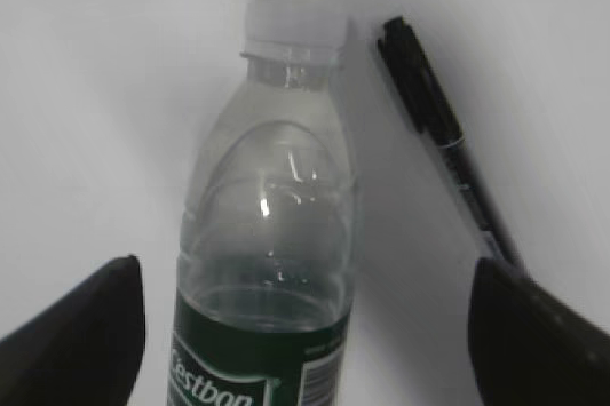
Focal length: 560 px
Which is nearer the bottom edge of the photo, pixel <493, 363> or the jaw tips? pixel <493, 363>
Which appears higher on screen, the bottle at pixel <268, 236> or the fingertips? the bottle at pixel <268, 236>
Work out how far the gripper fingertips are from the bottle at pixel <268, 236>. approx. 4.9cm
